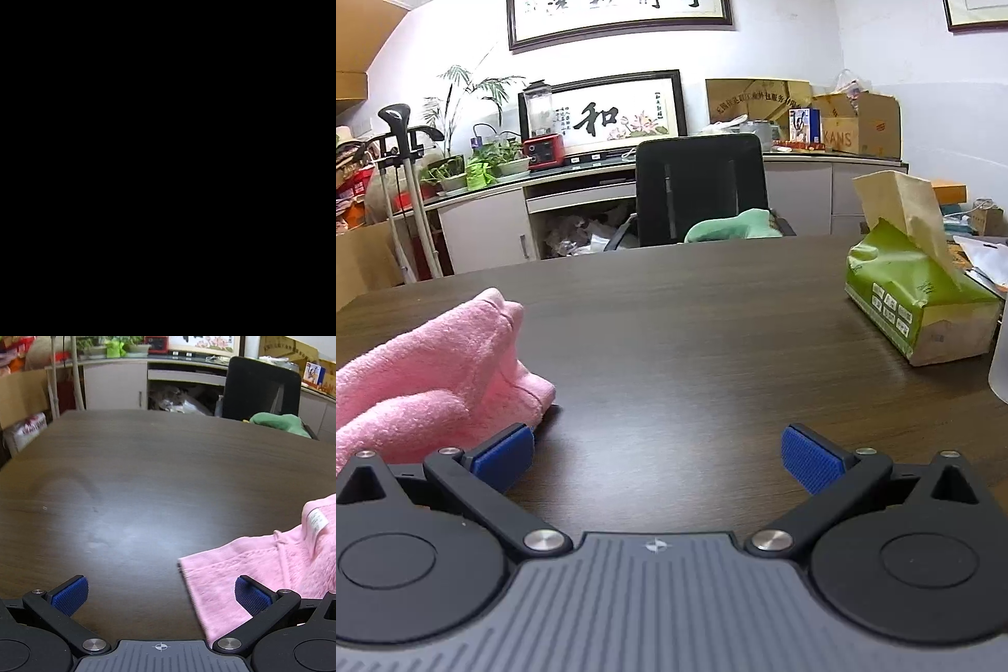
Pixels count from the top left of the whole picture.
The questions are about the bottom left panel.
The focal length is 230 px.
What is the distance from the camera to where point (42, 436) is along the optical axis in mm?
379

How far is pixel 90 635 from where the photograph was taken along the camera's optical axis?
6.2 centimetres

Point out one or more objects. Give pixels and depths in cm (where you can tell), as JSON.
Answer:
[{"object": "pink towel", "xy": [325, 554]}, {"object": "dark wooden desk", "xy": [126, 475], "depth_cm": 28.4}]

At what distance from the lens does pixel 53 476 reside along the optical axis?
277mm

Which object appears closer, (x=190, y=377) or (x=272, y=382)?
(x=272, y=382)

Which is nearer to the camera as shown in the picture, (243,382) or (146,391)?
(243,382)

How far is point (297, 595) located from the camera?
85 mm

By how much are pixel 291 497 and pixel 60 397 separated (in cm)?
159.2

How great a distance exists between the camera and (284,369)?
3.318ft

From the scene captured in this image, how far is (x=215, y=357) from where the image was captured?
144.6 cm

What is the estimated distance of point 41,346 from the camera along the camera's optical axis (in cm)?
116.9

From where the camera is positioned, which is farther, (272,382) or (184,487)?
(272,382)

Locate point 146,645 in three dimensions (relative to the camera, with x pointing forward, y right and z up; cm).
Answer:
(5.7, -0.6, -4.1)

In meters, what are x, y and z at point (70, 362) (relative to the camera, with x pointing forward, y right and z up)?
(1.230, -0.648, 0.981)

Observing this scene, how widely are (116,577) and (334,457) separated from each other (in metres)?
0.533

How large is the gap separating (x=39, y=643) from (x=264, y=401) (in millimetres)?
1385

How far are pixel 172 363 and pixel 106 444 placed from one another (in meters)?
1.242

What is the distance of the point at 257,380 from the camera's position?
1077 millimetres
